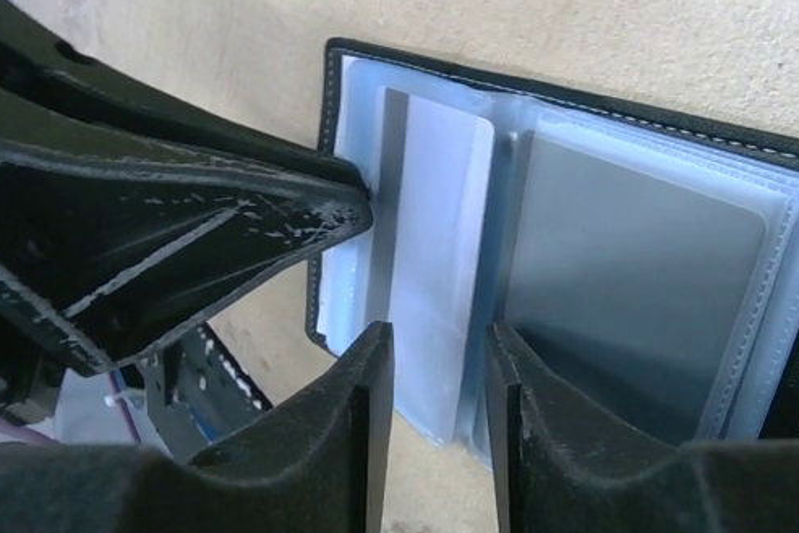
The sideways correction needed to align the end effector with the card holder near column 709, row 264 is 1.9 in to the right.
